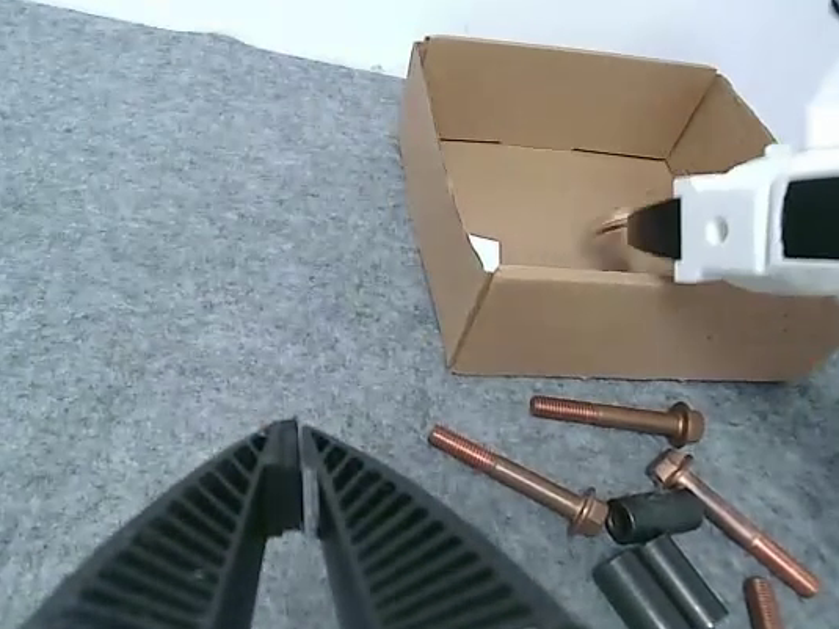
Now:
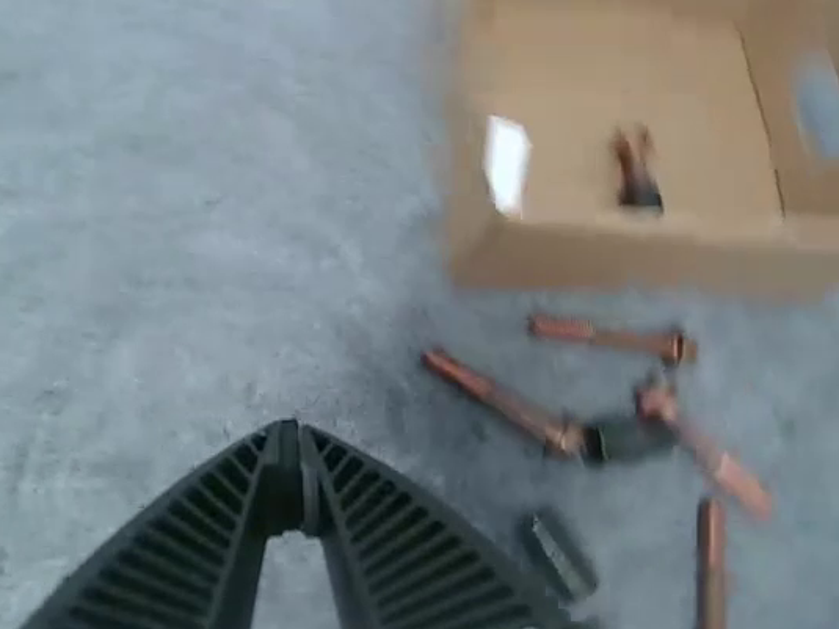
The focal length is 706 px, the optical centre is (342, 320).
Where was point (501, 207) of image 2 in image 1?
[488, 269]
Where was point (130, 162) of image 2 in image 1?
[135, 272]
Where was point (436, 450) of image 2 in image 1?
hidden
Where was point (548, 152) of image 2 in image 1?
[524, 265]
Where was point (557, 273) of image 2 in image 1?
[552, 353]
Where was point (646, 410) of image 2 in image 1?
[666, 481]
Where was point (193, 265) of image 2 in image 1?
[194, 358]
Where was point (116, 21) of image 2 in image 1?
[126, 167]
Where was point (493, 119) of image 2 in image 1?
[470, 239]
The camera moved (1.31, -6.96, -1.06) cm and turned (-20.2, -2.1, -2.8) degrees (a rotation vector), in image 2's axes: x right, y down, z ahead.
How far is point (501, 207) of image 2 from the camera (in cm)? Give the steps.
In image 1: (488, 269)
Lens distortion: small
Without the rotation = (488, 269) rotated by (20.2, 2.1, 2.8) degrees = (540, 8)
Disparity in y = 8 - 207 = -199 px
Pixels from centre = 8 - 320 = -312 px
Depth = (focal length · move down - pixels from centre · move ahead) / disparity = (706 · (-6.96) - (-312) · (-1.06)) / (-199) = (-4913.76 - 330.72) / (-199) = -5244.48 / (-199) = 26.4 cm
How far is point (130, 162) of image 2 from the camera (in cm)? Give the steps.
In image 1: (135, 272)
Lens distortion: small
Without the rotation = (135, 272) rotated by (20.2, 2.1, 2.8) degrees = (154, -4)
Disparity in y = -4 - 162 = -166 px
Pixels from centre = -4 - 320 = -324 px
Depth = (focal length · move down - pixels from centre · move ahead) / disparity = (706 · (-6.96) - (-324) · (-1.06)) / (-166) = (-4913.76 - 343.44) / (-166) = -5257.2 / (-166) = 31.7 cm
